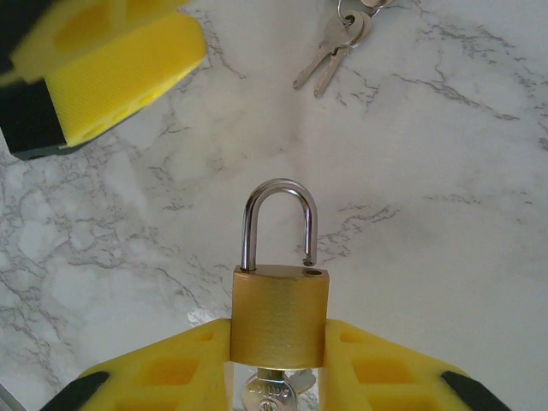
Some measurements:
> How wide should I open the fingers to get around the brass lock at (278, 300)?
0.9 inches, roughly.
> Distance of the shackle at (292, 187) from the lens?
Around 3.7 inches.
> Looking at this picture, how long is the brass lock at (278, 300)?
close to 1.9 inches
